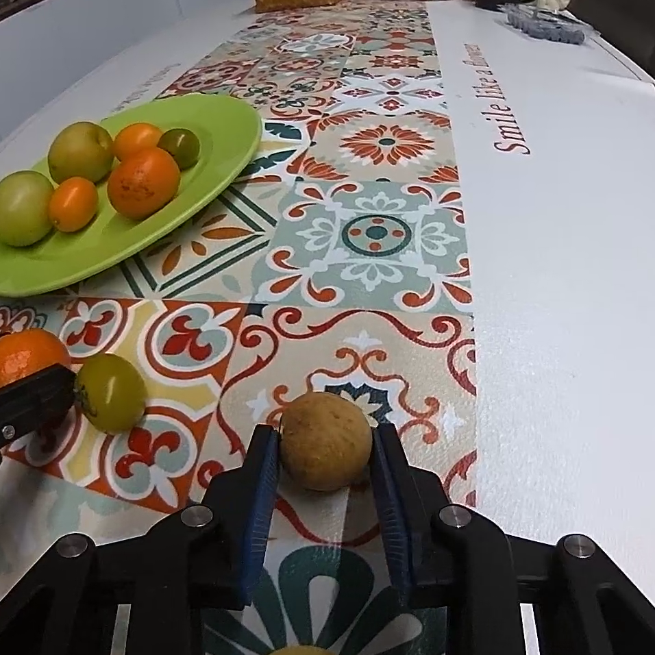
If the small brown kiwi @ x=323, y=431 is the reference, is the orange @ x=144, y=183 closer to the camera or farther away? farther
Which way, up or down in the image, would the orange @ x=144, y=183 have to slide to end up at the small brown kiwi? down
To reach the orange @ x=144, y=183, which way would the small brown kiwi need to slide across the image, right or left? left
